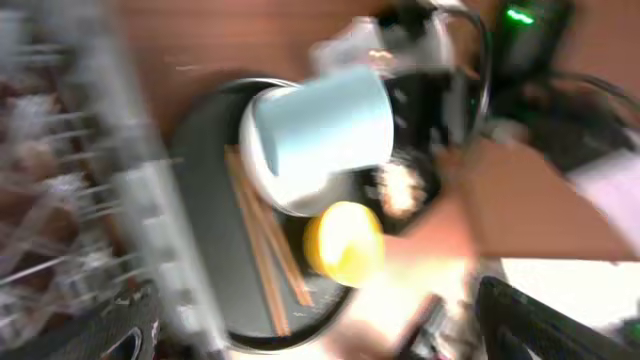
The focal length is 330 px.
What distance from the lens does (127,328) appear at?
7.9cm

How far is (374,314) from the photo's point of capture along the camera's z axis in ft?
1.839

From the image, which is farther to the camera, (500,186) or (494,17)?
(500,186)

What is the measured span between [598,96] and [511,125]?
69 mm

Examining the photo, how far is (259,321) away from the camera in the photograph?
398mm

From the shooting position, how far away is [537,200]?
797mm

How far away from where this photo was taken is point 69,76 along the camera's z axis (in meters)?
0.267

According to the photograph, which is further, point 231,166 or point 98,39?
point 231,166

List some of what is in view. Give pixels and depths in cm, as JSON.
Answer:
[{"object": "cup", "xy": [320, 135], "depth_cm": 21.3}, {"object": "yellow bowl", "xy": [343, 240], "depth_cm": 51.6}, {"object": "chopsticks", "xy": [262, 249], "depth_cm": 41.6}]

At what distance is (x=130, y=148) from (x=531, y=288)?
1033mm

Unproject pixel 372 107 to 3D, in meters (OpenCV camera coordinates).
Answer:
(0.033, -0.048, 0.212)

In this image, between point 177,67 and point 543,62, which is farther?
point 177,67

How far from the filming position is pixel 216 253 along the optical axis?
37.1cm

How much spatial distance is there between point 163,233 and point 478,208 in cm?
86.5

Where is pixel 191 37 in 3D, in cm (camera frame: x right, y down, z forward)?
(-15.8, -17.4, 39.1)

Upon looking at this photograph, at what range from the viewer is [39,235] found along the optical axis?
0.258m

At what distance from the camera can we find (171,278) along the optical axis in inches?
10.45

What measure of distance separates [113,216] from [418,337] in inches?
21.64
